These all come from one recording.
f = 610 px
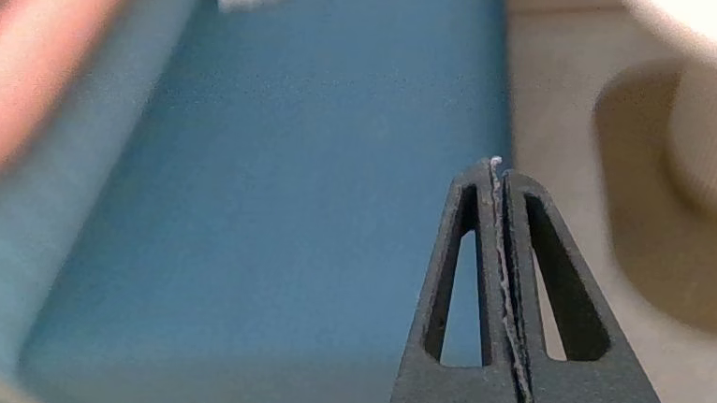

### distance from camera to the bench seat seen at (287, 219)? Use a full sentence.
The bench seat seen at (287, 219) appears at a camera distance of 74.6 centimeters.

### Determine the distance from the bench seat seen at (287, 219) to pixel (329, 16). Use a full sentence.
Between the bench seat seen at (287, 219) and pixel (329, 16), the distance is 40.5 centimeters.

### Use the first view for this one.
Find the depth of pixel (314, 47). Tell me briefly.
From the lens, pixel (314, 47) is about 94.8 centimeters away.

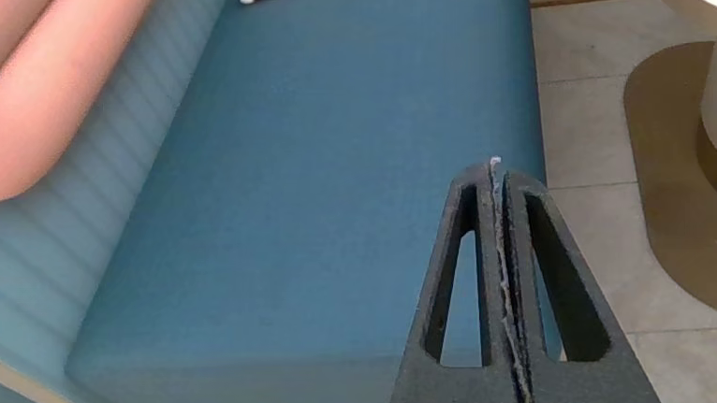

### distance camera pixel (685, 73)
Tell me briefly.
The distance from the camera to pixel (685, 73) is 128.2 centimeters.

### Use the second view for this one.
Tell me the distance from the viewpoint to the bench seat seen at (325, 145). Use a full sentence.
From where the picture was taken, the bench seat seen at (325, 145) is about 81.7 centimeters away.

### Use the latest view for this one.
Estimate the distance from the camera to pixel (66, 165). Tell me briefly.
Pixel (66, 165) has a depth from the camera of 78.7 centimeters.

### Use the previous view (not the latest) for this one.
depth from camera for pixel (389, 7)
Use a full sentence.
Relative to the camera, pixel (389, 7) sits at a depth of 97.7 centimeters.

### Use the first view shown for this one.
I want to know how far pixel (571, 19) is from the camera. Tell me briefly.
The depth at pixel (571, 19) is 156.7 centimeters.

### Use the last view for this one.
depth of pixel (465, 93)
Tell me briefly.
Pixel (465, 93) is at a depth of 80.4 centimeters.

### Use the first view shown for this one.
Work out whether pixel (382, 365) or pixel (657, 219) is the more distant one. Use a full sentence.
In terms of distance to the camera, between pixel (382, 365) and pixel (657, 219) the larger belongs to pixel (657, 219).

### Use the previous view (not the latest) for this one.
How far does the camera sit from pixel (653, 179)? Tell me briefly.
The camera is separated from pixel (653, 179) by 117.3 centimeters.

